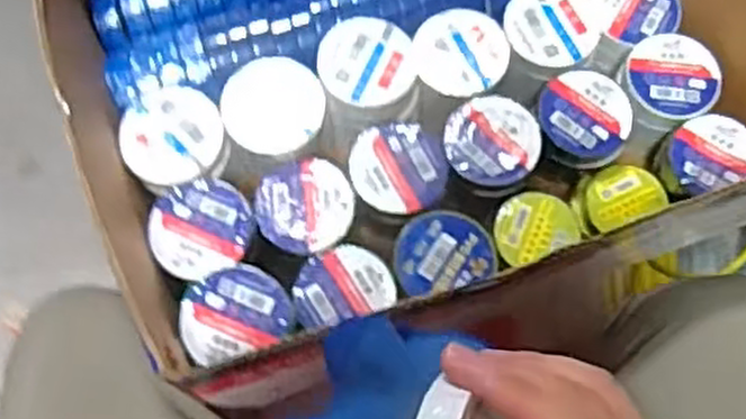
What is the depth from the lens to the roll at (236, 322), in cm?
54.8
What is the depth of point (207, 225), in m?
0.572
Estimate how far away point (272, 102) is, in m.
0.598
